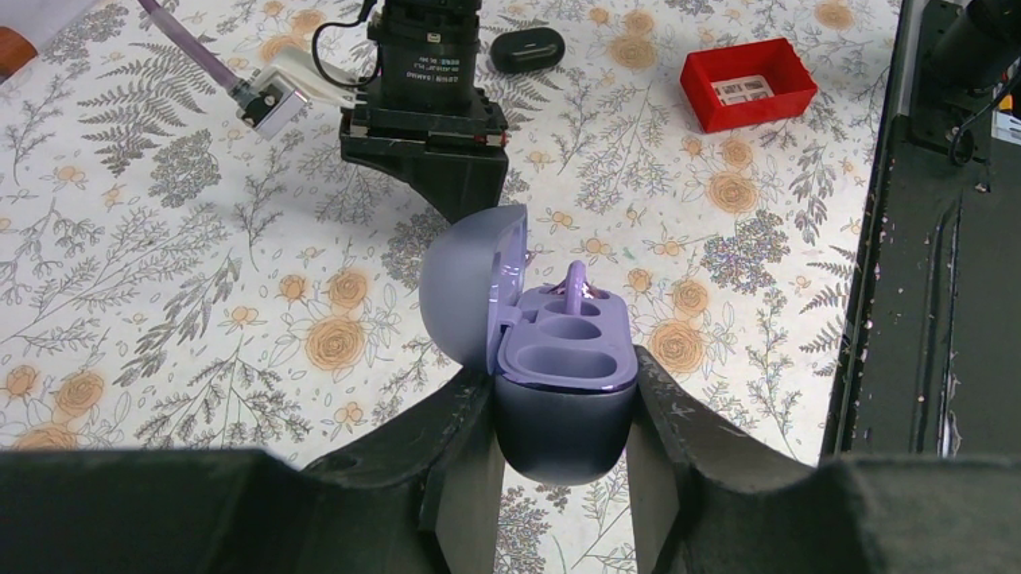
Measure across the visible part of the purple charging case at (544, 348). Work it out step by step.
True size ~ 5.8 cm
Edge pixels: (466, 219), (614, 461)
Apparent size = sqrt((614 - 466)**2 + (461 - 219)**2) = 284 px
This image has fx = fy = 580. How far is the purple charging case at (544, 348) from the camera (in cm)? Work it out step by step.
Depth = focal length * true size / apparent size = 580 * 5.8 / 284 = 11.8 cm
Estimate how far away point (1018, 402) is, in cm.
40.9
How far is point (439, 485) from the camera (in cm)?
7.1
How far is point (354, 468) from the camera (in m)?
0.071
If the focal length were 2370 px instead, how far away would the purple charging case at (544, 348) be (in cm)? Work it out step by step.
Depth = focal length * true size / apparent size = 2370 * 5.8 / 284 = 48.4 cm
